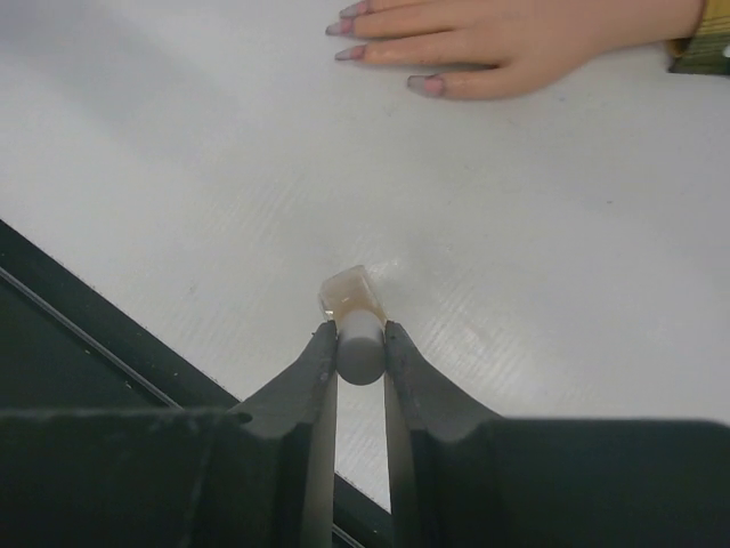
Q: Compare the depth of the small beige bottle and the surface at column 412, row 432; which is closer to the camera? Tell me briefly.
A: Pretty sure it's the surface at column 412, row 432.
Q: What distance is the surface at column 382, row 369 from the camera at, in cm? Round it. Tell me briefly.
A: 13 centimetres.
